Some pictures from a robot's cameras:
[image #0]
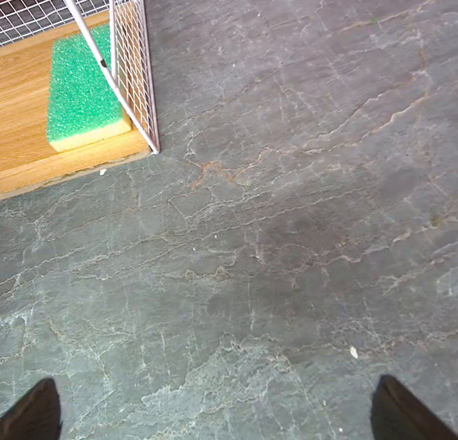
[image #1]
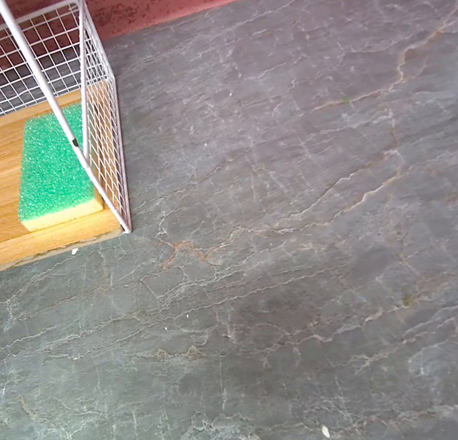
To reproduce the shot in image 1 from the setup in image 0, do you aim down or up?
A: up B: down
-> A
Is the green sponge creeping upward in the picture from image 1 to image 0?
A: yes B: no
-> A
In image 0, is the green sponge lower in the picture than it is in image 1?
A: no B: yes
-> A
